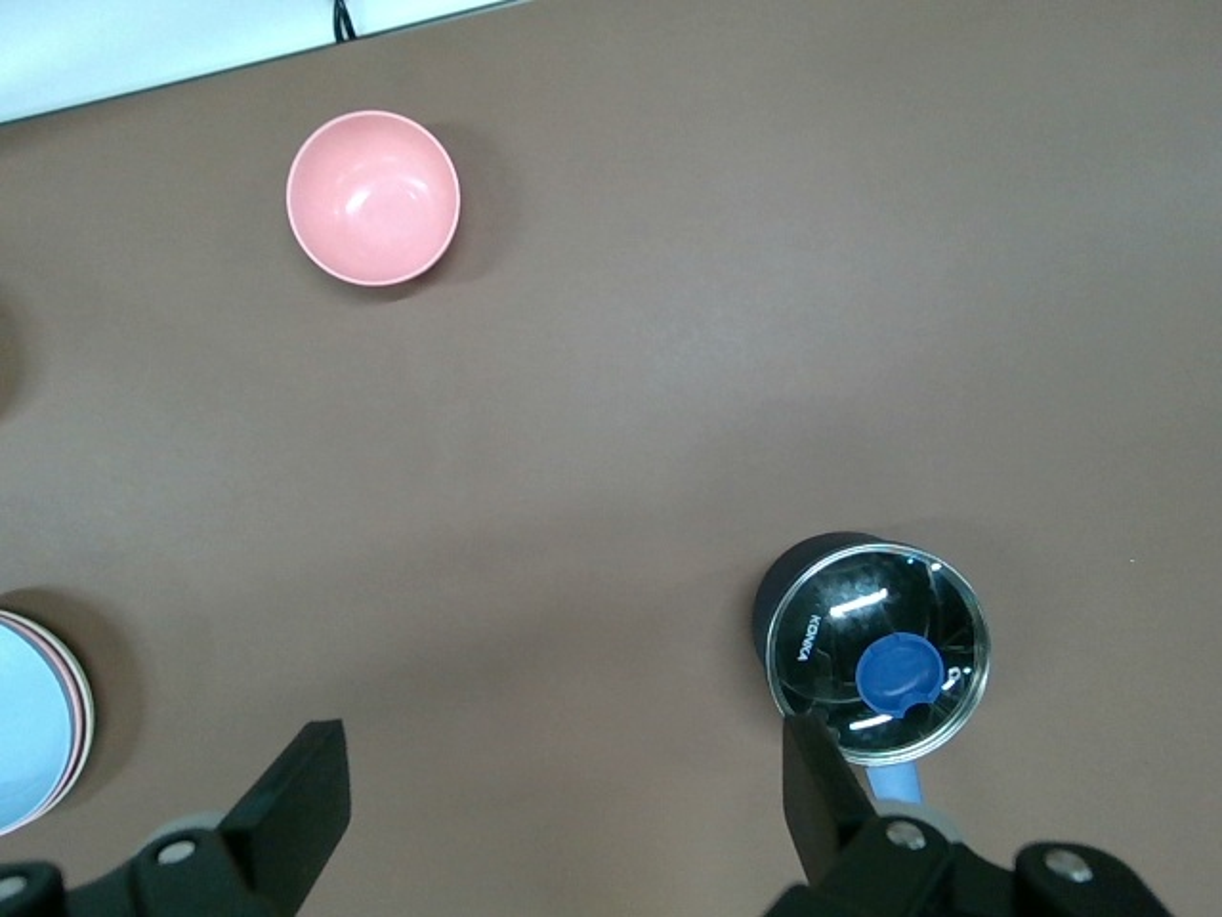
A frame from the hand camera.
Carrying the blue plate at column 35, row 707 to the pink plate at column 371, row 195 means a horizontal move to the right in the frame.
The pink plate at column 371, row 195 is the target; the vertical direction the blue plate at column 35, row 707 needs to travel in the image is up.
